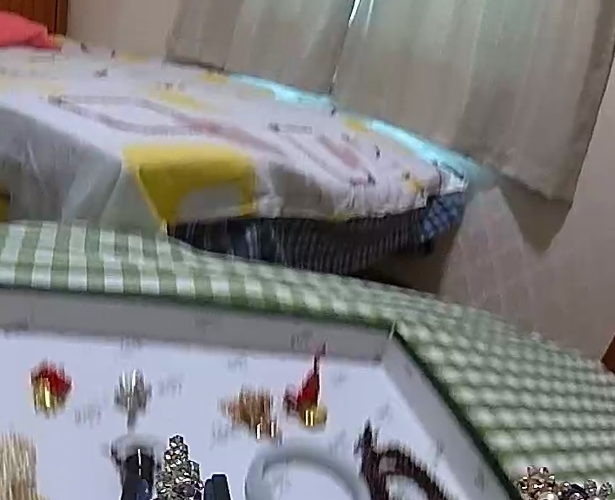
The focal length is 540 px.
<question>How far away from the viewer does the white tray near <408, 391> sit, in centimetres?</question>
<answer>roughly 38.7 centimetres</answer>
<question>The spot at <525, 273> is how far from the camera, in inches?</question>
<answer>roughly 68.8 inches</answer>
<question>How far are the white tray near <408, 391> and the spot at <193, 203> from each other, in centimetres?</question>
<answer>roughly 36.0 centimetres</answer>
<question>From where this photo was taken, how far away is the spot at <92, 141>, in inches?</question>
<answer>roughly 21.7 inches</answer>
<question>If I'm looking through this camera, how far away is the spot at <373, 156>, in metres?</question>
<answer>roughly 1.400 metres</answer>
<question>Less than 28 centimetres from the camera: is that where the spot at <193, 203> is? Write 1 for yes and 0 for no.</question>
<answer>0</answer>
